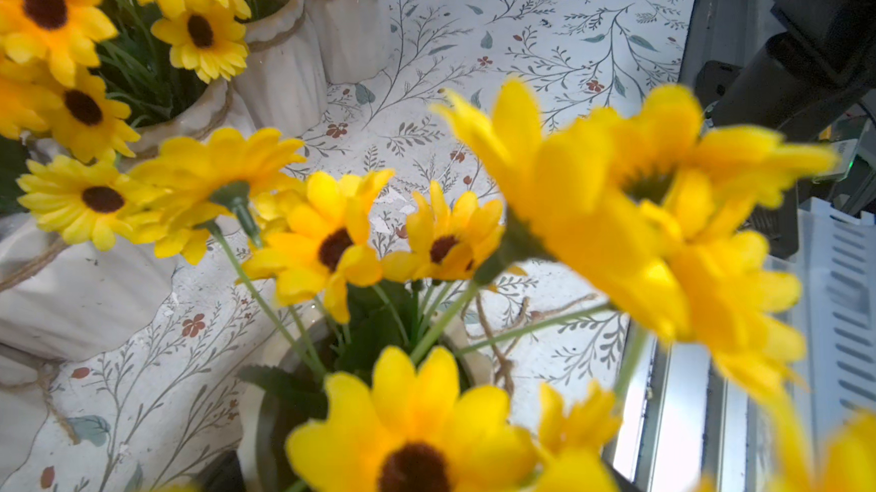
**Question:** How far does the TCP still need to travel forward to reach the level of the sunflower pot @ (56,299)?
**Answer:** About 7.3 centimetres along the axis.

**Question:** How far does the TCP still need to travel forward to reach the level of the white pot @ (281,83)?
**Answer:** About 21.2 centimetres along the axis.

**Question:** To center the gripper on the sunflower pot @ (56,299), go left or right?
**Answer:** Left.

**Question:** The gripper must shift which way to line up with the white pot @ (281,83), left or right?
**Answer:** I'm going with left.

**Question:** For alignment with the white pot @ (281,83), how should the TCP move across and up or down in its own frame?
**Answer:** Go 9.0 centimetres to the left and 9.3 centimetres up.

